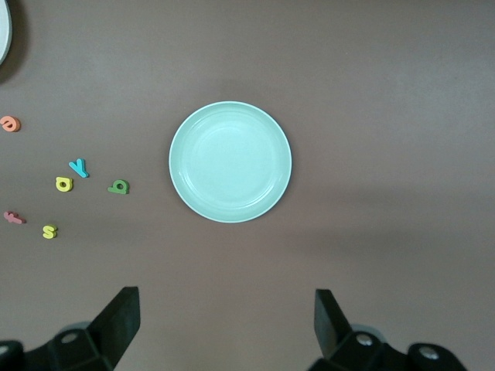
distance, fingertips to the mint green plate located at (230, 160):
14.1 inches
